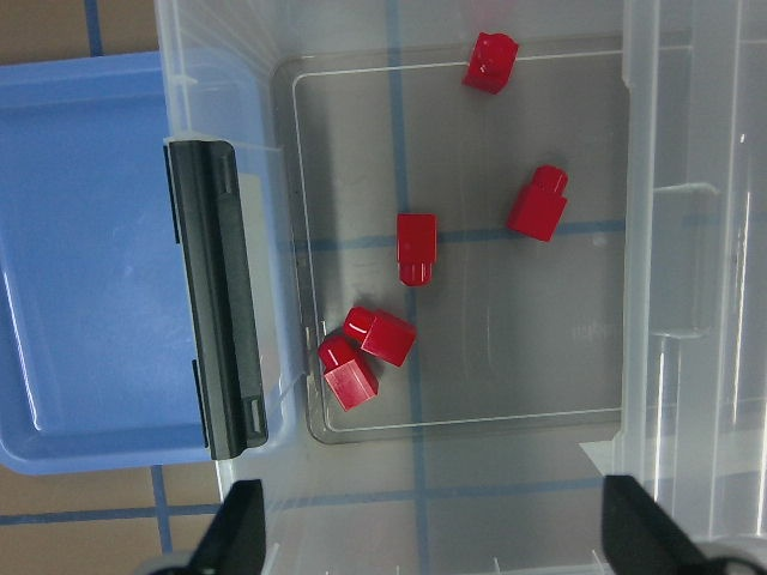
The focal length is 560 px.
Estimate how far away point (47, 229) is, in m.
0.46
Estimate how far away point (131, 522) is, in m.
0.51
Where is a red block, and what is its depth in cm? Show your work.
Pixel: (387, 338)
Edges: (346, 317), (411, 349)
Span in pixels = √((411 - 346)² + (349 - 317)²) = 72 px
Actual span ≈ 5.7 cm
Depth = focal length × actual span / span in pixels = 560 × 5.7 / 72 = 44.3 cm
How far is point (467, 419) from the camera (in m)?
0.49
